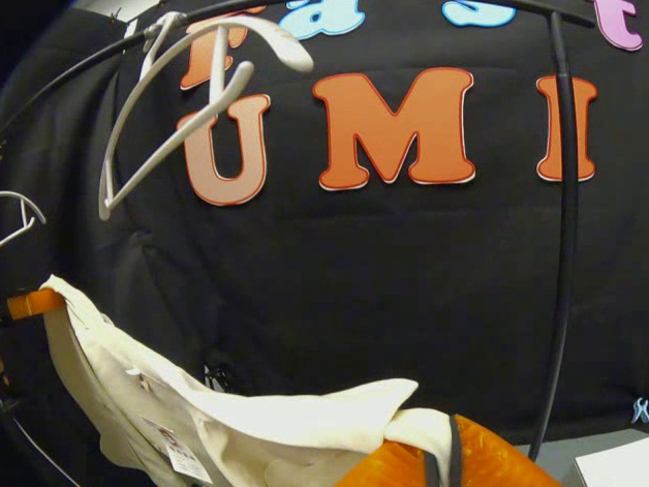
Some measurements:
[request] What is the distance between the camera and the spot at pixel (446, 14)? Answer in inches. Just the number.
[reply] 24.8
[request] What's the camera depth reading for the spot at pixel (530, 403)? Answer in inches. Just the number.
[reply] 36.3
[request] Can you tell how far the spot at pixel (159, 255) is from the camera? Answer in inches. Just the number.
[reply] 44.2
